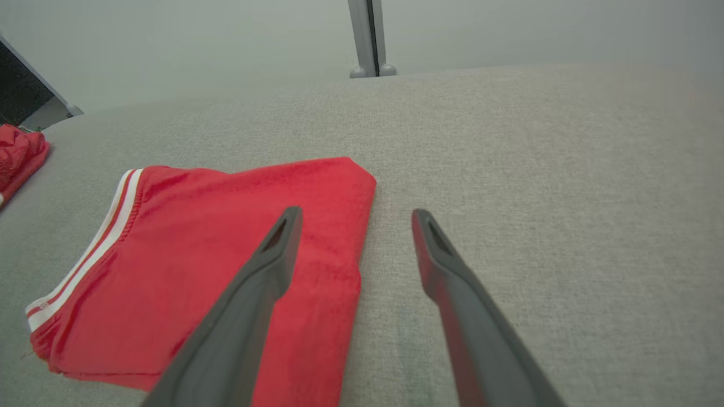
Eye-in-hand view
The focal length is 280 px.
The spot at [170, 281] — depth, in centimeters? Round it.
about 18 centimeters

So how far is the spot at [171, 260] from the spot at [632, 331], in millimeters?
about 285 millimeters

